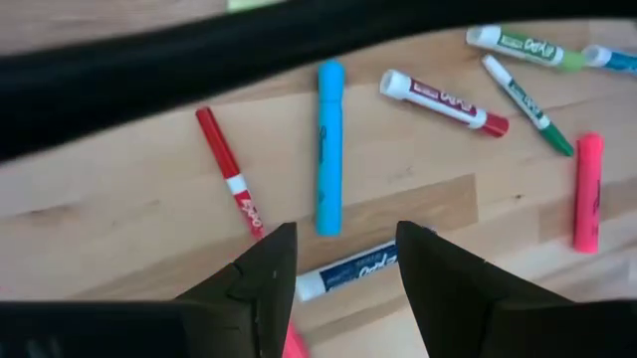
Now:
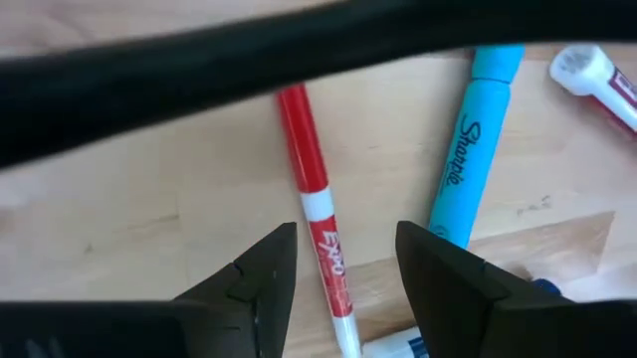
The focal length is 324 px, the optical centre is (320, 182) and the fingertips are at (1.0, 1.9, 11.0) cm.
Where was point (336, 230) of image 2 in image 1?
[250, 198]
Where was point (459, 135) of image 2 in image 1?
[318, 135]
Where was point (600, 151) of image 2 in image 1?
[441, 132]
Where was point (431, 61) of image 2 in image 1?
[288, 97]
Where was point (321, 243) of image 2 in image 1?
[242, 207]
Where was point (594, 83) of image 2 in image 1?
[401, 91]
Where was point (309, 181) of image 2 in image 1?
[225, 170]
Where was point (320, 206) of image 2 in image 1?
[238, 185]
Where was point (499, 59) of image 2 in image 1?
[329, 88]
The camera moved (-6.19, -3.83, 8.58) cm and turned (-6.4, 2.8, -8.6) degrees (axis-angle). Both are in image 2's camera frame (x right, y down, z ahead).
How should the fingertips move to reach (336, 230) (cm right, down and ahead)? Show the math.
Same point in image 1: (250, 198)
Lens distortion: small
Corrected for the turn = (250, 198) rotated by (6.4, -2.8, 8.6) degrees = (234, 150)
Disparity in x = 234 - 336 = -102 px
Pixels from centre = 234 - 320 = -86 px
Depth = (focal length * move right - pixels from centre * move ahead) / disparity = (324 * (-6.19) - (-86) * 8.58) / (-102) = (-2005.56 - (-737.88)) / (-102) = -1267.68 / (-102) = 12.4 cm
Right of the camera = (x - centre x) * depth / focal length = (336 - 320) * 12.4 / 324 = 0.6 cm
Down from the camera = (y - centre y) * depth / focal length = (230 - 182) * 12.4 / 324 = 1.8 cm
From the fingertips = (right, down, depth) - fingertips = (0.6, 1.8, 12.4) - (1.0, 1.9, 11.0) = (-0.4, -0.1, 1.4) cm
Would closing now pinch that exact spot? maybe
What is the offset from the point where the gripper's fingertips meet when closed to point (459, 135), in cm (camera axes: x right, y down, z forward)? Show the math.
Same point in image 1: (318, 135)
Lens distortion: small
Corrected for the turn = (318, 135) rotated by (6.4, -2.8, 8.6) degrees = (312, 96)
Disparity in x = 312 - 459 = -147 px
Pixels from centre = 312 - 320 = -8 px
Depth = (focal length * move right - pixels from centre * move ahead) / disparity = (324 * (-6.19) - (-8) * 8.58) / (-147) = (-2005.56 - (-68.64)) / (-147) = -1936.92 / (-147) = 13.2 cm
Right of the camera = (x - centre x) * depth / focal length = (459 - 320) * 13.2 / 324 = 5.7 cm
Down from the camera = (y - centre y) * depth / focal length = (135 - 182) * 13.2 / 324 = -1.9 cm
From the fingertips = (right, down, depth) - fingertips = (5.7, -1.9, 13.2) - (1.0, 1.9, 11.0) = (4.7, -3.8, 2.2) cm
Would closing now pinch that exact spot? no
